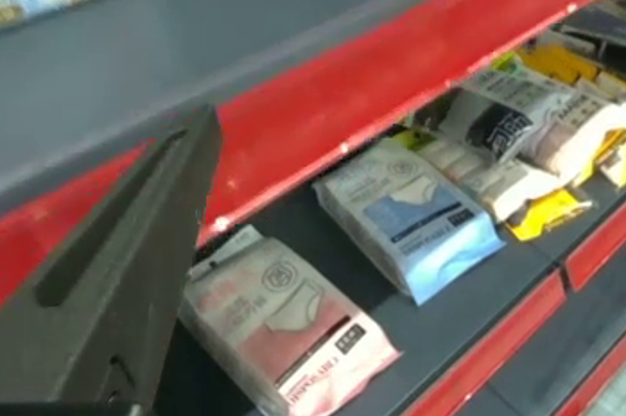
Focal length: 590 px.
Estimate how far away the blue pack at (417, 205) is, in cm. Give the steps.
True span ≈ 12.7 cm
Endpoints: (368, 255), (446, 177)
Apparent span = sqrt((446 - 368)^2 + (255 - 177)^2) = 110 px
Distance from the camera = focal length * true span / apparent span = 590 * 12.7 / 110 = 68.1 cm
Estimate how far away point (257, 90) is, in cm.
21.6
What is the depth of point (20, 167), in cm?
18.1
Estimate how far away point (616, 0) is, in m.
0.95
